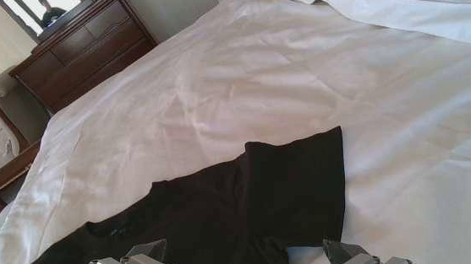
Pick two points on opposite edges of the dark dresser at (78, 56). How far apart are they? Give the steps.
Actual span ≈ 113.8 cm
Endpoints: (30, 91), (136, 16)
Span in pixels = √((136 - 30)² + (91 - 16)²) = 130 px
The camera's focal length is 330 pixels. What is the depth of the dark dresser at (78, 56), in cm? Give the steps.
Distance = focal length × actual span / span in pixels = 330 × 113.8 / 130 = 288.9 cm
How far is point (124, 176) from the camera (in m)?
0.723
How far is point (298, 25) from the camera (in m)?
0.799
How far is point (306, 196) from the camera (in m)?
0.411
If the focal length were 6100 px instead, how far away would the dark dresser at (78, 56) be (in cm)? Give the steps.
Distance = focal length × actual span / span in pixels = 6100 × 113.8 / 130 = 5339.8 cm
